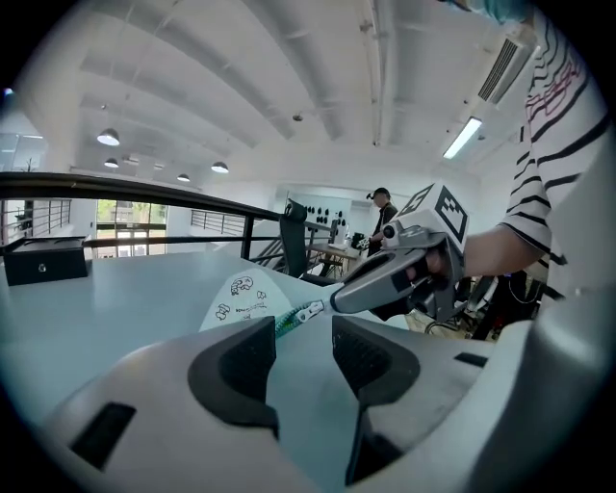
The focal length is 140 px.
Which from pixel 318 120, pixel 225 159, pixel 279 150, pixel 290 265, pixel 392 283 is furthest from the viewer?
pixel 225 159

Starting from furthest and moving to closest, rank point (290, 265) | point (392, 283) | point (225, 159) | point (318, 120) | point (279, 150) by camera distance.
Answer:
1. point (225, 159)
2. point (279, 150)
3. point (318, 120)
4. point (290, 265)
5. point (392, 283)

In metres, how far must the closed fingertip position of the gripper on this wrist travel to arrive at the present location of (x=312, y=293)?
0.332

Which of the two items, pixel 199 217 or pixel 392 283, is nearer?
pixel 392 283

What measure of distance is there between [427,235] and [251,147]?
6124 mm

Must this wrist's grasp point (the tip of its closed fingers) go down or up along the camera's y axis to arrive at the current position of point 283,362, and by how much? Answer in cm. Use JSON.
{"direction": "down", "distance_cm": 11.2}

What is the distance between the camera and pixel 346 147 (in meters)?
3.685

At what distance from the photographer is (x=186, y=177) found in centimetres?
477.9

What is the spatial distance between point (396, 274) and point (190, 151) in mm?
7122

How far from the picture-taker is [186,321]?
19.6 cm

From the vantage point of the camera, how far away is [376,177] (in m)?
3.473

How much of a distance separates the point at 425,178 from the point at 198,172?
873.1cm

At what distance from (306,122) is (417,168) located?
3215mm

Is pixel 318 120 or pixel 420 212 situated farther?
pixel 318 120

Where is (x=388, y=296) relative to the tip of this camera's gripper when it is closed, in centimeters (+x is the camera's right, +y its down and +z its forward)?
(6.7, -0.7, 1.2)

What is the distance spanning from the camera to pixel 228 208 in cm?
81.3

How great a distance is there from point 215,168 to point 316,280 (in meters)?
4.871

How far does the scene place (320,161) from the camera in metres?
4.023

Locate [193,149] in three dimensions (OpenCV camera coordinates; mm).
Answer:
(-4279, -3657, 4062)

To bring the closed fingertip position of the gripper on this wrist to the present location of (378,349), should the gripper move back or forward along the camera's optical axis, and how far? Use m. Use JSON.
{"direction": "back", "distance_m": 0.056}

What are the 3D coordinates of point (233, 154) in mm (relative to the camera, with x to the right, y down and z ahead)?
(-3083, -3838, 5105)

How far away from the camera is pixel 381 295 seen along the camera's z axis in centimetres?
12.3

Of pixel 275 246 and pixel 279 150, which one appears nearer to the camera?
pixel 275 246

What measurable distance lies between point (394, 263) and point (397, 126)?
13.500 feet

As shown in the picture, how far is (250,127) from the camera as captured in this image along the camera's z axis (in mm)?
3613

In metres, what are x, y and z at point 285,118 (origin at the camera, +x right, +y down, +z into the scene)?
(-0.612, -3.552, 3.265)

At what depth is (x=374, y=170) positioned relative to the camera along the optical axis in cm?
346.9
